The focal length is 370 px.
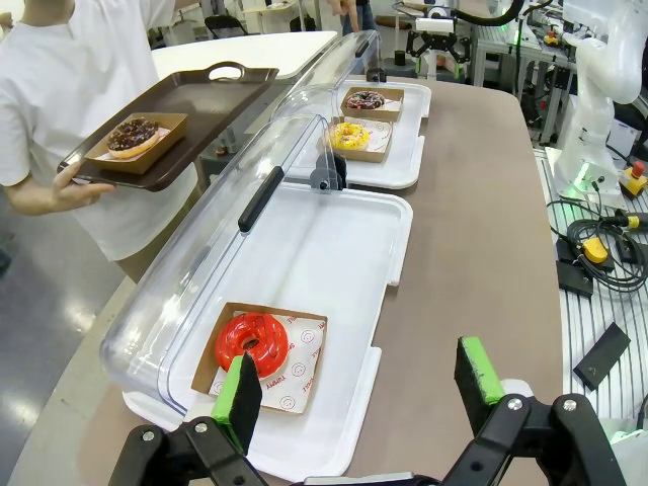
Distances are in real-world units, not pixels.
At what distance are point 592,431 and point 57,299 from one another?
85.93 inches

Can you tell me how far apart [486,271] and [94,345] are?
5.360 ft

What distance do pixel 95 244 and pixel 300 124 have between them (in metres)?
1.911

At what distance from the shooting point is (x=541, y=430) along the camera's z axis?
3.14 inches

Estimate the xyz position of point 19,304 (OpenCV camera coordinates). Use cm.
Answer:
(-177.6, 32.7, 160.9)

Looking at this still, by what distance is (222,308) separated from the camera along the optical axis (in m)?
0.503

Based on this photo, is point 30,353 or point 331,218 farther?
point 30,353

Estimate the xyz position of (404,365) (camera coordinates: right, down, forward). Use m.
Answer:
(0.101, 0.145, 0.435)

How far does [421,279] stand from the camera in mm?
520

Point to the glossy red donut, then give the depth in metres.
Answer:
(253, 342), 0.434 metres

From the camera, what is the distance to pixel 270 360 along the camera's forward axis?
1.359 feet

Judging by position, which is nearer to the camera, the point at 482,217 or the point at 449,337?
the point at 449,337

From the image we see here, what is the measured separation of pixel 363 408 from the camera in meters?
0.379

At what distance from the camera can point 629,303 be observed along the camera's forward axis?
1.946 ft

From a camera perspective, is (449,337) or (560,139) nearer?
(449,337)

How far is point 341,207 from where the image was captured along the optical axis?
2.032 ft

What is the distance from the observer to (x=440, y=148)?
73.7 cm

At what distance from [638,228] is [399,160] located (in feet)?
2.234
